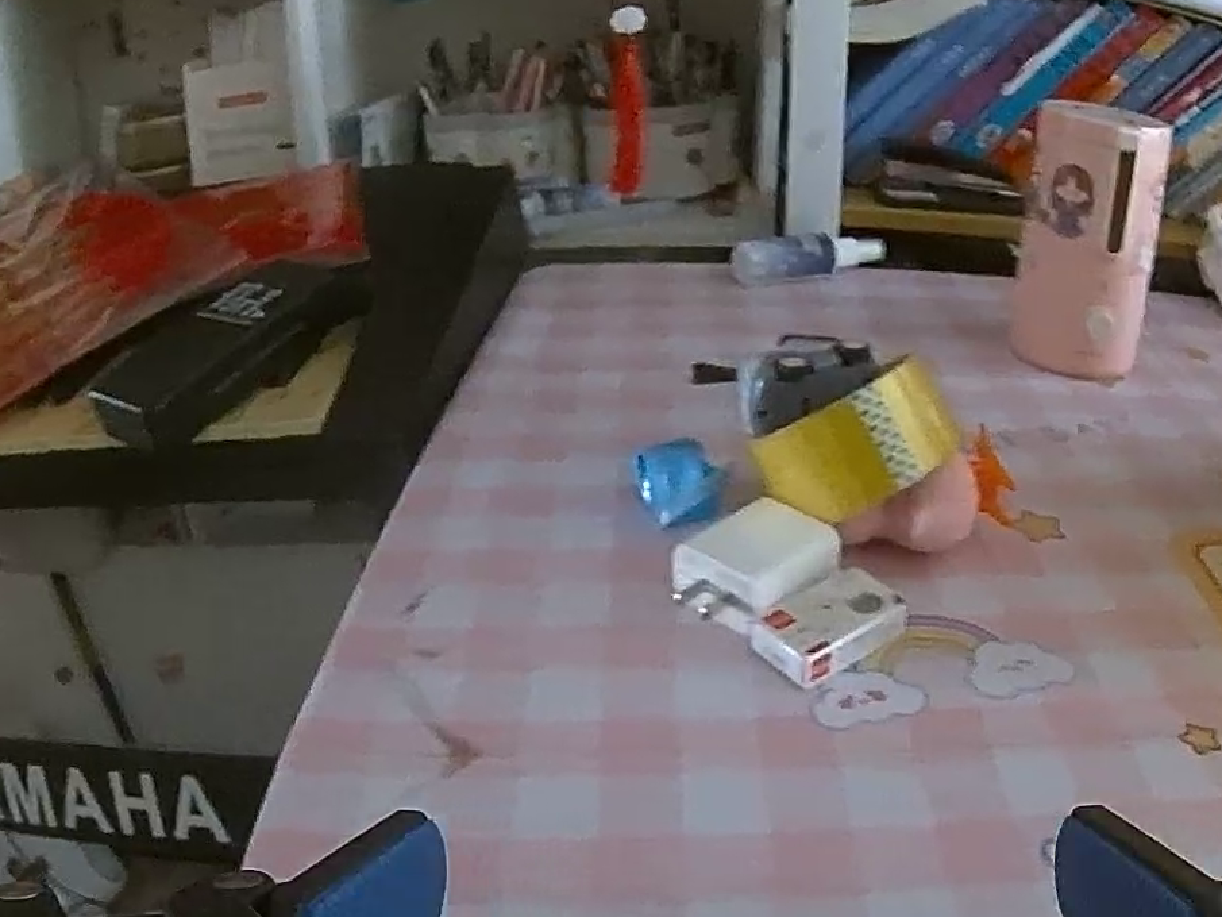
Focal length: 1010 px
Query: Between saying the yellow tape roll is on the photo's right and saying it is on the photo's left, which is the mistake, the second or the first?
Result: The second.
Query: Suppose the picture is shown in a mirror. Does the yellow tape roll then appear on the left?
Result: Yes.
